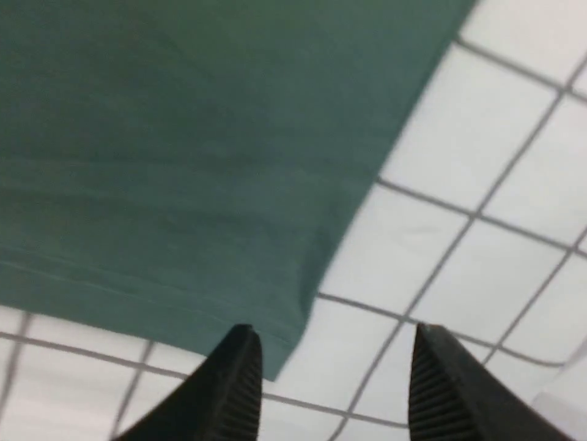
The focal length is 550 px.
Tell me the distance between the camera and the spot at pixel (x=181, y=83).
(A) 90.2 centimeters (B) 16.0 centimeters (C) 28.5 centimeters (D) 50.7 centimeters
(B)

Give me the depth of the spot at pixel (x=65, y=100).
(A) 2.0 centimeters (B) 16.0 centimeters (C) 8.1 centimeters (D) 4.1 centimeters
(B)

The spot at pixel (x=314, y=33) — depth?
(A) 9.1 centimeters (B) 5.3 centimeters (C) 15.6 centimeters (D) 3.1 centimeters
(C)

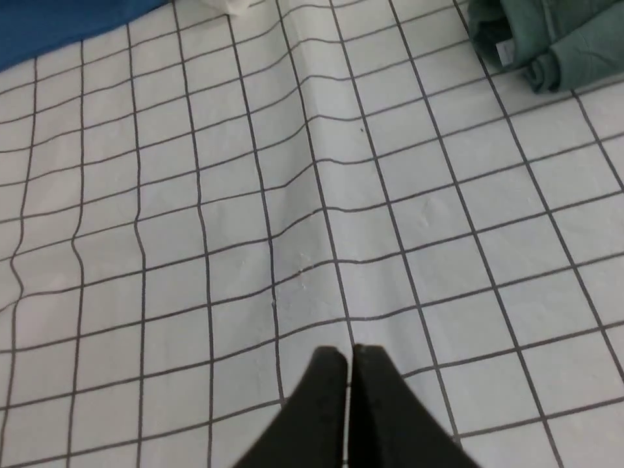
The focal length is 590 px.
Tell me the distance between the camera and the spot at pixel (x=137, y=166).
(A) 47.3 centimeters (B) 211.2 centimeters (C) 100.0 centimeters
(A)

Give me the depth of the spot at pixel (x=220, y=338).
(A) 173.5 centimeters (B) 81.9 centimeters (C) 367.3 centimeters (D) 38.7 centimeters
(D)

The spot at pixel (x=413, y=175) — depth?
(A) 40.9 centimeters (B) 21.3 centimeters
(A)

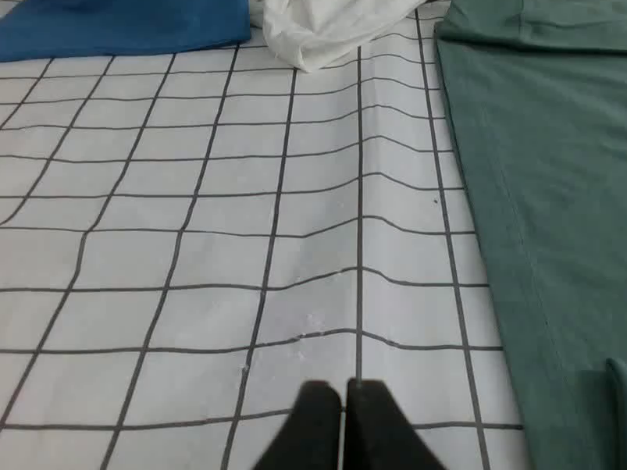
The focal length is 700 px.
Tell me the distance between the camera and the spot at pixel (x=397, y=66).
(A) 49.8 centimeters (B) 86.2 centimeters
(A)

Give me the depth of the spot at pixel (x=546, y=454).
(A) 25.8 centimeters (B) 17.9 centimeters
(A)

The spot at pixel (x=266, y=347) — depth?
(A) 17.2 centimeters (B) 29.9 centimeters
(B)

